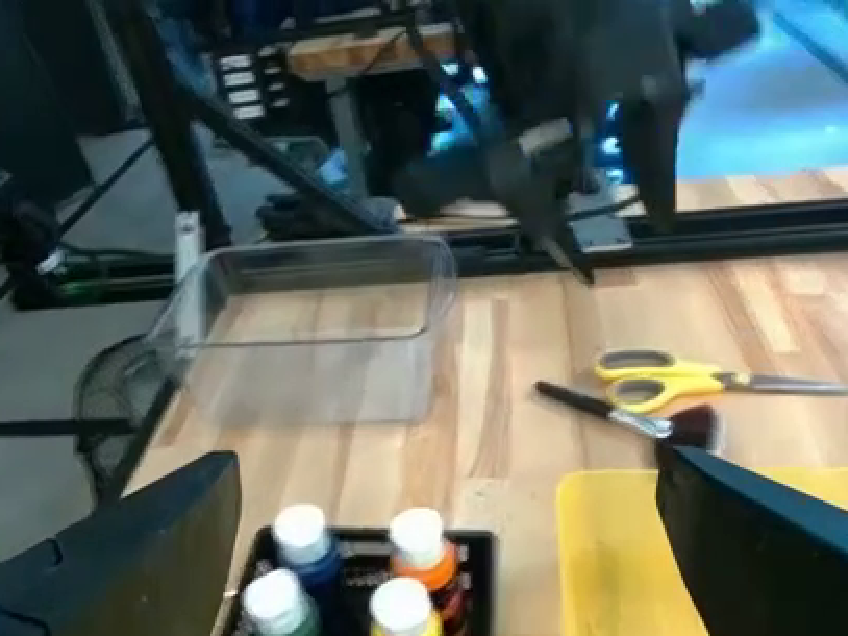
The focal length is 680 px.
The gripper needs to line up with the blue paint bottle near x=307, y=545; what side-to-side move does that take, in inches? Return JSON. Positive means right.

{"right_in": -2.5}

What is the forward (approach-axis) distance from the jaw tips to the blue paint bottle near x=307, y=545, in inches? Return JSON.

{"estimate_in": 8.7}

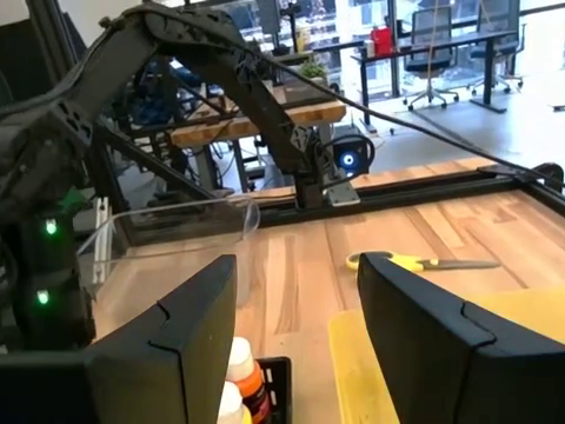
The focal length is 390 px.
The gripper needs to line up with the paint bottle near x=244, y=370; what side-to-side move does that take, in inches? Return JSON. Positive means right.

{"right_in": -1.2}

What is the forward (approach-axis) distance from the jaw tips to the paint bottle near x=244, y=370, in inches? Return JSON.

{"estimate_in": 5.4}

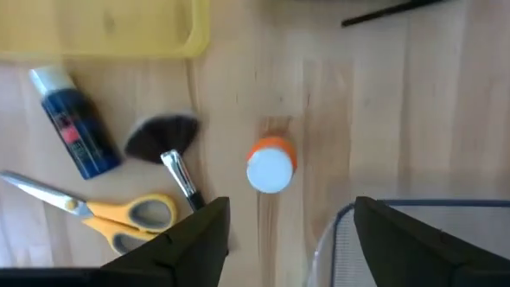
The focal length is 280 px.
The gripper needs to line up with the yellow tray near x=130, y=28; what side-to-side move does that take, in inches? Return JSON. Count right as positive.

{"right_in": -5.2}

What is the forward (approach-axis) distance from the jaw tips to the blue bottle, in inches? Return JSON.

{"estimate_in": 5.3}

